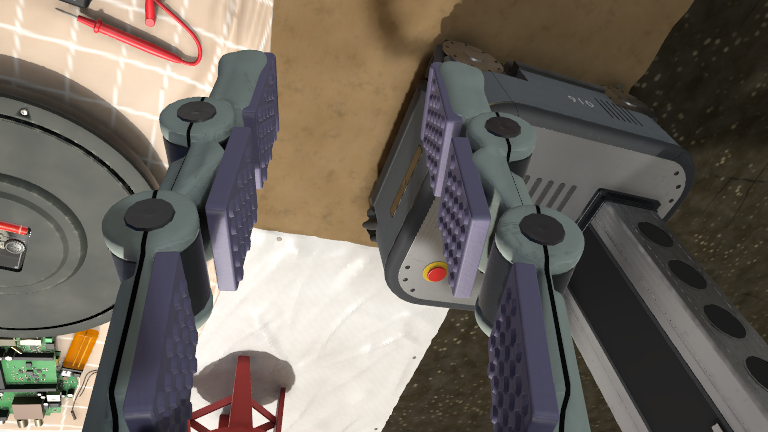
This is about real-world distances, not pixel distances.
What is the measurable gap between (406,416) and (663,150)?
3.788 ft

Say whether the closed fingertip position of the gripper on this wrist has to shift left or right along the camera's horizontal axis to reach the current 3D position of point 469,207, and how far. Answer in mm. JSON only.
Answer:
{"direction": "right", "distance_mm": 23}

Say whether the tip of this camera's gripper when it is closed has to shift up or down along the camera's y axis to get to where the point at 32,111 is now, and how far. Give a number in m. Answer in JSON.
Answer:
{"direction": "up", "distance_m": 0.062}

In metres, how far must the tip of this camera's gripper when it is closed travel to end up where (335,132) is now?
0.942

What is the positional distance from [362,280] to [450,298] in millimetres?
329

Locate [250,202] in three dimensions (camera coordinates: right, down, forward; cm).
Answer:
(-2.7, -0.3, 11.9)

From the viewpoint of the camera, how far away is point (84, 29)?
447mm

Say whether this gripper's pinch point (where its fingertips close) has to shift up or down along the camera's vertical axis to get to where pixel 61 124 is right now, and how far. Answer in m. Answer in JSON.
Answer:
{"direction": "up", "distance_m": 0.054}

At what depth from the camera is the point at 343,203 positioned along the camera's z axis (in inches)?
46.34

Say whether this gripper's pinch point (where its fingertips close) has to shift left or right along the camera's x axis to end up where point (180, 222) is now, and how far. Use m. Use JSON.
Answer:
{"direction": "left", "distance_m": 0.025}

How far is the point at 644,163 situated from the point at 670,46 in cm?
30.8

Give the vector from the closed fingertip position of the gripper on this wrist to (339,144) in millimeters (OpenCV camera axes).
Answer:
(-76, -115, 947)

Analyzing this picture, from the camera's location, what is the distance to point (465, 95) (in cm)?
13.3

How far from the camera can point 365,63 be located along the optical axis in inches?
39.00

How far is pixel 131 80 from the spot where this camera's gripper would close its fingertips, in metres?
0.406

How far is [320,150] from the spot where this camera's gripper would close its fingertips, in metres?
0.960

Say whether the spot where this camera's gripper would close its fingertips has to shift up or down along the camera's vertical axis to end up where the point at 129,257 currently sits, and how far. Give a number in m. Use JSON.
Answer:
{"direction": "down", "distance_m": 0.026}

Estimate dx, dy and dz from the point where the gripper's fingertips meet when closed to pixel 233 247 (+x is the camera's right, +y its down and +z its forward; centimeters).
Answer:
(-2.0, 2.6, -3.2)

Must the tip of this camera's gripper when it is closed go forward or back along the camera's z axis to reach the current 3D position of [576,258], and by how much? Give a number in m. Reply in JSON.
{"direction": "back", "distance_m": 0.043}

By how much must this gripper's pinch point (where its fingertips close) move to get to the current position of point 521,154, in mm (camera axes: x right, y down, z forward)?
(36, 7, -19)
